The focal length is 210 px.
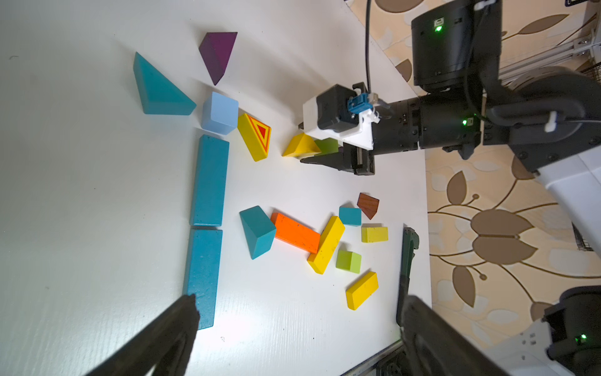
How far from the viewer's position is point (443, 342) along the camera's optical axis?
69mm

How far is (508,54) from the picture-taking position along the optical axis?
61.6 cm

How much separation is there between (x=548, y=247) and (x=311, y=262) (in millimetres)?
684

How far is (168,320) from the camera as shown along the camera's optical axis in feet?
0.252

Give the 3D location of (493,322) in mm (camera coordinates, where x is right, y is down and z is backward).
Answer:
(555, 362, -601)

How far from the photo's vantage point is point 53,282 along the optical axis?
0.153 metres

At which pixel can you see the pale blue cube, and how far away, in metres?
(219, 112), 0.220 metres

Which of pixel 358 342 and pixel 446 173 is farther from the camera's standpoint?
pixel 446 173

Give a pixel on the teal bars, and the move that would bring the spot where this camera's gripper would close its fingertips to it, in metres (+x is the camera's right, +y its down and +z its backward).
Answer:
(209, 182), offset (-0.095, -0.055, -0.126)

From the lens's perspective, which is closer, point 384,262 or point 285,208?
point 285,208

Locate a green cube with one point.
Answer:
(326, 145)

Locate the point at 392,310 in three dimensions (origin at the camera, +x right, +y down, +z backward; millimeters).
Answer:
(214, 266, -483)

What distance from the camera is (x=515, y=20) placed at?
0.535 meters

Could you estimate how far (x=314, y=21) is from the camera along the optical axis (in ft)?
1.286

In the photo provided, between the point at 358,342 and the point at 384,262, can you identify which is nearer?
the point at 358,342

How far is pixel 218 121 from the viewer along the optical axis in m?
0.220

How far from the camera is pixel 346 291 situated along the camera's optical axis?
0.376 meters

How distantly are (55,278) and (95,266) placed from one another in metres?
0.021

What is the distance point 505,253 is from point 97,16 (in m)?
0.940

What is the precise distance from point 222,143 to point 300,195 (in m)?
0.139
